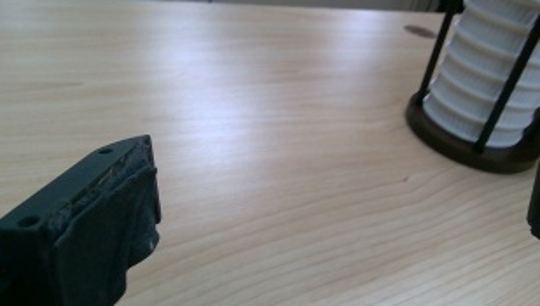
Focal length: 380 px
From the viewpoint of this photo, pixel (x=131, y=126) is 247mm away.
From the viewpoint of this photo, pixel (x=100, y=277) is 71mm away.
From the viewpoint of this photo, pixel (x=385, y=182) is 234mm away.
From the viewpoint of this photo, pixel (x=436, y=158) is 264mm away.
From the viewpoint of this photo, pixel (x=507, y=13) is 218mm away.
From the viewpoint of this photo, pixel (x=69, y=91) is 270mm away.
